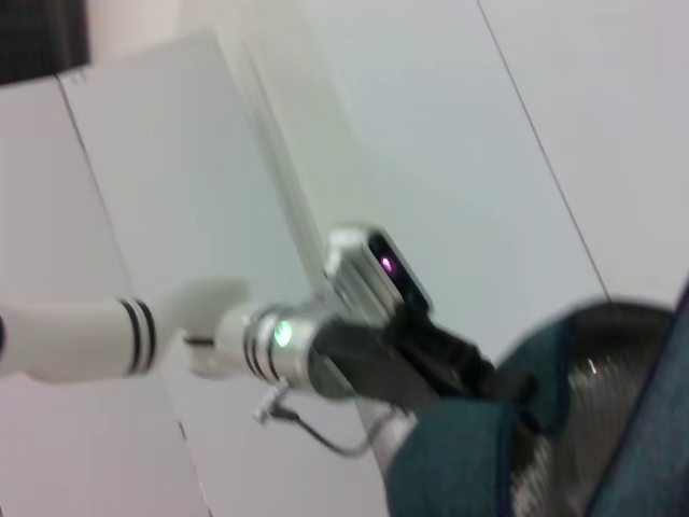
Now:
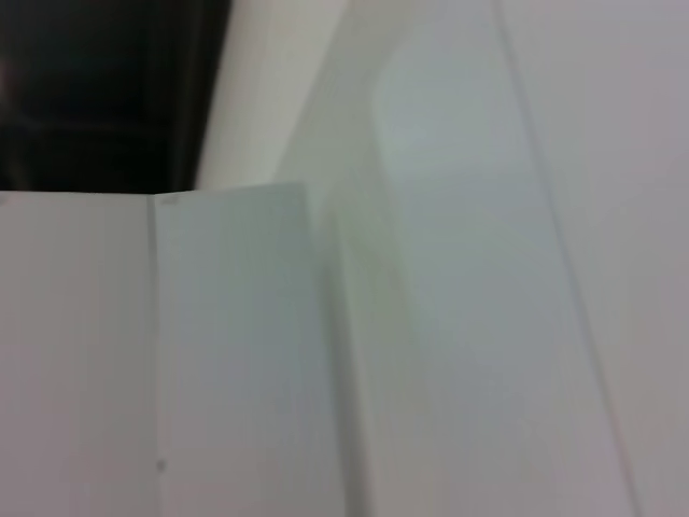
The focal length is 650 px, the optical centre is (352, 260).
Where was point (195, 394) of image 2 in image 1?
[166, 257]
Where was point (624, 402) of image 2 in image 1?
[554, 135]
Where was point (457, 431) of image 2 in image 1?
[415, 217]
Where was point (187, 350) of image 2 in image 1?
[146, 219]
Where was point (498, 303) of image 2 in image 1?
[431, 86]
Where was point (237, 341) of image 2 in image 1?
[191, 201]
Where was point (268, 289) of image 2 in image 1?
[206, 144]
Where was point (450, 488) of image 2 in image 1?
[419, 268]
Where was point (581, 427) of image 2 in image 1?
[522, 171]
